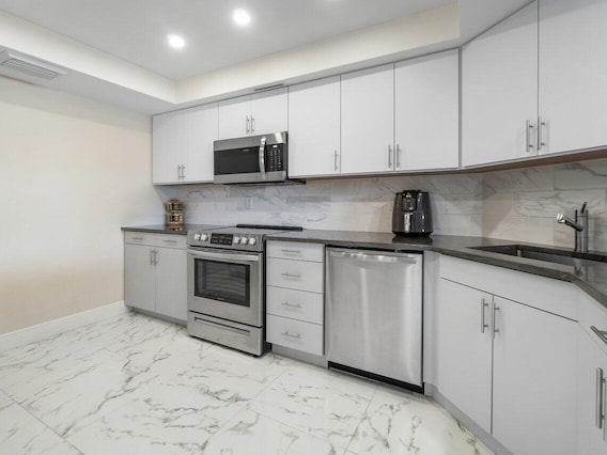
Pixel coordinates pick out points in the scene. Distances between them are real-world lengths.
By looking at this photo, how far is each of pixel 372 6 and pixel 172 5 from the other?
133 cm

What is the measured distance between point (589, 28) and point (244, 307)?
263 cm

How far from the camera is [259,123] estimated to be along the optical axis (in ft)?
9.31

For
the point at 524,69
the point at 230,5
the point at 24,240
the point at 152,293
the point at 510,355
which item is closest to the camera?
the point at 510,355

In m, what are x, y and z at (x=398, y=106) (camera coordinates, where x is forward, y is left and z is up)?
(2.24, -0.70, 0.90)

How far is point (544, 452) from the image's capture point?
120 cm

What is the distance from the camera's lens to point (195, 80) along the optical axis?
10.1 feet

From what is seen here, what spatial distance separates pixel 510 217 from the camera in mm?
2111

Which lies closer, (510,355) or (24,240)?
(510,355)

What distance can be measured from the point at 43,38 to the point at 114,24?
1.85 feet

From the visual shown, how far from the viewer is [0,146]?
2494 mm

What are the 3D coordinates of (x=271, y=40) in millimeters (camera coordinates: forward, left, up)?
(2401, 250, 1489)

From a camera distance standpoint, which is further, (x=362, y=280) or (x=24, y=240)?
(x=24, y=240)

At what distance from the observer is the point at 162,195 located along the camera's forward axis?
3.81m

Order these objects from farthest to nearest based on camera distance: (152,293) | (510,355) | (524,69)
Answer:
1. (152,293)
2. (524,69)
3. (510,355)

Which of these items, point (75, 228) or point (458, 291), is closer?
point (458, 291)

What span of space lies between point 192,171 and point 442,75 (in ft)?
8.34

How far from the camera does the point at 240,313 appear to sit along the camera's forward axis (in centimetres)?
252

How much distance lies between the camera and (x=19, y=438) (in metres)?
1.56

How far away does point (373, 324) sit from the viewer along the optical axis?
202 centimetres

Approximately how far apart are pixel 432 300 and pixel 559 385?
2.47 feet

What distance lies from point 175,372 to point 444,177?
2.53 metres

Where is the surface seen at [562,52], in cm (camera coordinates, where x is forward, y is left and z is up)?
(145, -125, 84)
